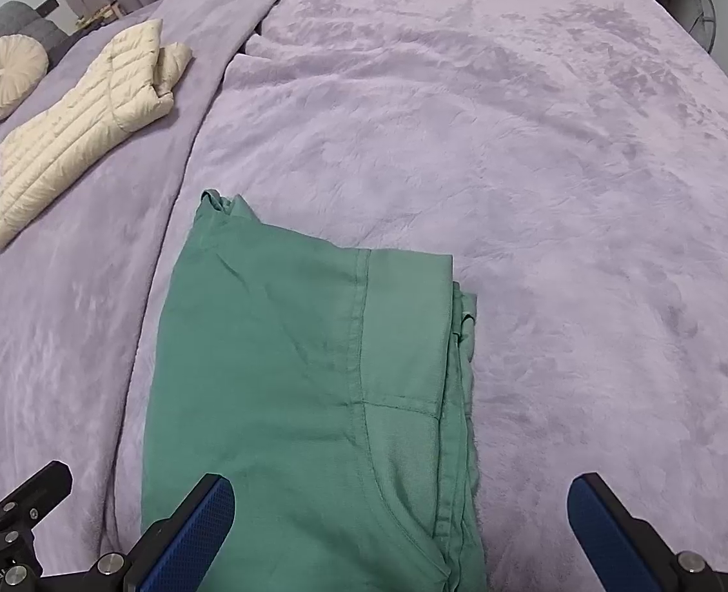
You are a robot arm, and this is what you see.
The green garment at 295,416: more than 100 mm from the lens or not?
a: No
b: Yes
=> b
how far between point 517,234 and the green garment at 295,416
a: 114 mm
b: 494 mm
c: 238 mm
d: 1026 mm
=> c
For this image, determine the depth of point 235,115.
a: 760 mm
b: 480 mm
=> b
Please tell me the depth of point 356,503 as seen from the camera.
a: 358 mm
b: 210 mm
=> b
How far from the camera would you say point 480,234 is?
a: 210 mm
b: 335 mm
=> b
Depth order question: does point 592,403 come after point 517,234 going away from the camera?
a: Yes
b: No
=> b
